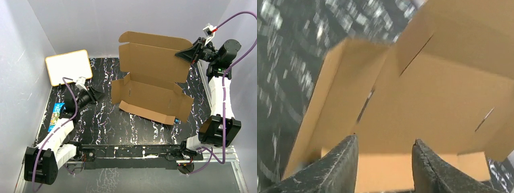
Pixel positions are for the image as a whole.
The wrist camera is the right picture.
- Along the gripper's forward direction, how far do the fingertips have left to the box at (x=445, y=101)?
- about 18.4 cm
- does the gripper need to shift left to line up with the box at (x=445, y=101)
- no
